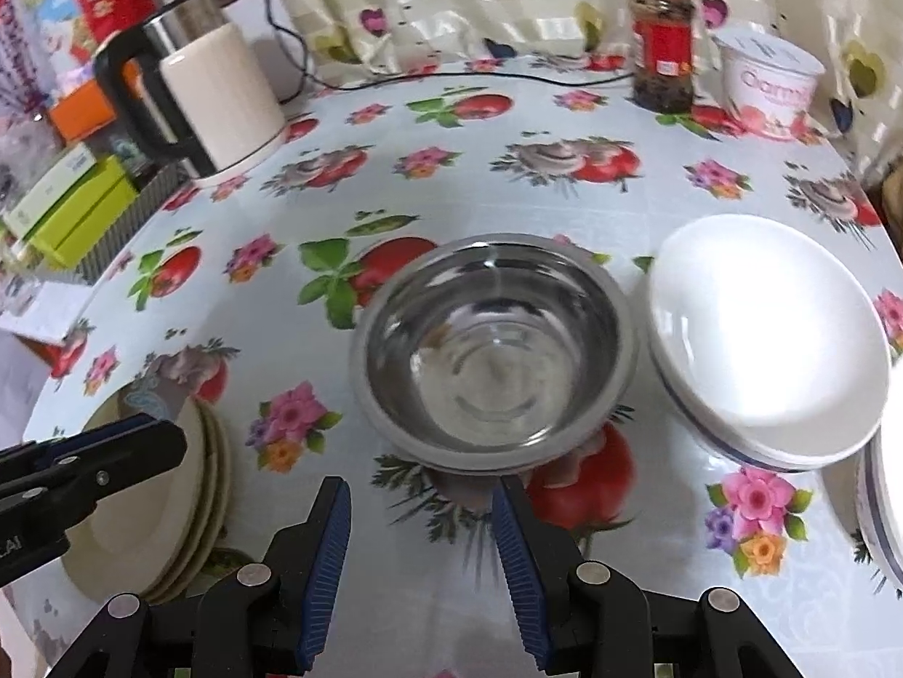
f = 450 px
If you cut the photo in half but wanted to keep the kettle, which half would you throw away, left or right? Right
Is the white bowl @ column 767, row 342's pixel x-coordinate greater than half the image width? Yes
